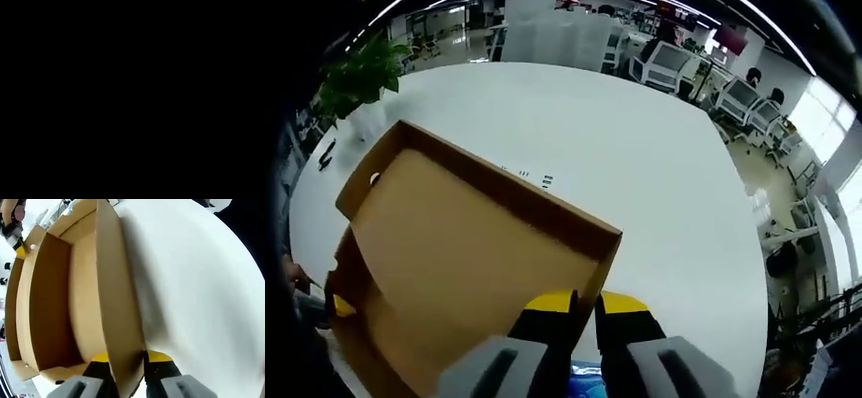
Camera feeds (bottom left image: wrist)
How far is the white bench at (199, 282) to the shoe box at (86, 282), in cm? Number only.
18.2
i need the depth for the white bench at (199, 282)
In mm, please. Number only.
120
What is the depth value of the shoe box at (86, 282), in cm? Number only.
18.5
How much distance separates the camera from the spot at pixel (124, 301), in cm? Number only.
10.9
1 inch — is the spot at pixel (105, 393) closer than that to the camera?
no
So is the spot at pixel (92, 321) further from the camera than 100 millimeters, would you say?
yes
